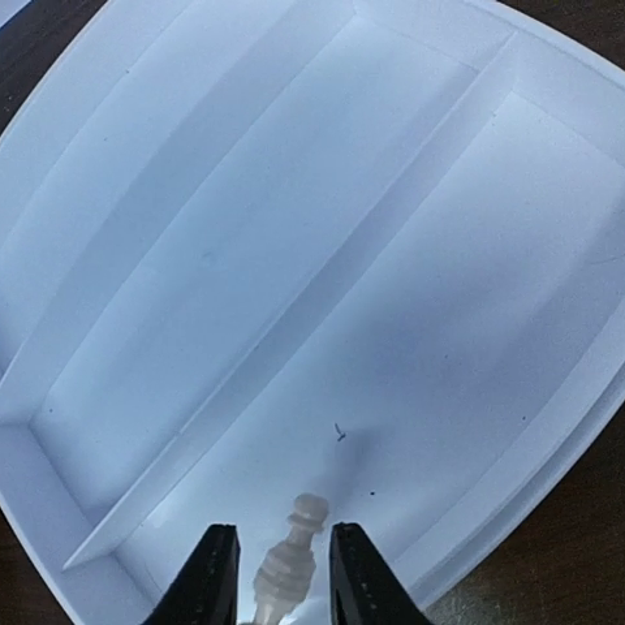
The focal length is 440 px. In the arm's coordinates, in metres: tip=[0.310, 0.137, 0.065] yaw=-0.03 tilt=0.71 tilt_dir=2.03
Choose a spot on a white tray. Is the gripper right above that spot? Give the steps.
White tray: at (264, 228)
Going straight down, the gripper lands at: (341, 497)
Error right in the picture: about -0.027 m
Error up in the picture: about 0.099 m
Picture right, in the arm's axes = (cos(yaw), sin(yaw)) = (cos(-0.03), sin(-0.03)) = (1.000, -0.030)
Picture up, in the arm's axes = (-sin(yaw), cos(yaw)) = (0.030, 1.000)
Move = error right * picture right + error up * picture up = -0.027 * (1.000, -0.030) + 0.099 * (0.030, 1.000) = (-0.024, 0.100) m
Target = tip + move = (0.310, 0.137) + (-0.024, 0.100) = (0.286, 0.237) m
Length of the move = sqrt((-0.024)^2 + 0.100^2) = 0.103 m
Lined up (within 0.02 m)? 0.103 >= 0.02, so no
